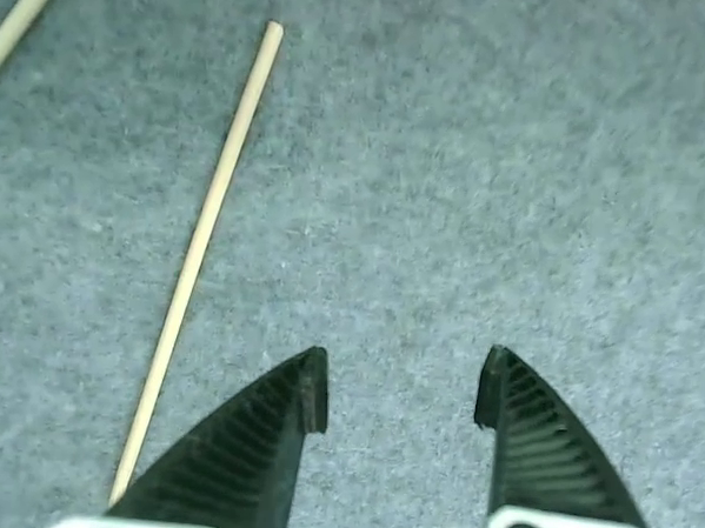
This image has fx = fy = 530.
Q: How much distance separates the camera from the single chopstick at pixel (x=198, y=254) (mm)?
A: Approximately 200 millimetres.
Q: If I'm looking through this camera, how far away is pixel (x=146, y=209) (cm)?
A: Approximately 19.8 centimetres.
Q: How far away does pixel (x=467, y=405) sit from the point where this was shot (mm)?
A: Approximately 225 millimetres.
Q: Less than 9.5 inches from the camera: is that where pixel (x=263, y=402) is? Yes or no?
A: Yes.
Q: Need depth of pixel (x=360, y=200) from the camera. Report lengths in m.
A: Approximately 0.205 metres.
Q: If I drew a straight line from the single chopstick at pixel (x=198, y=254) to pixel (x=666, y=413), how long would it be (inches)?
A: Approximately 8.4 inches.
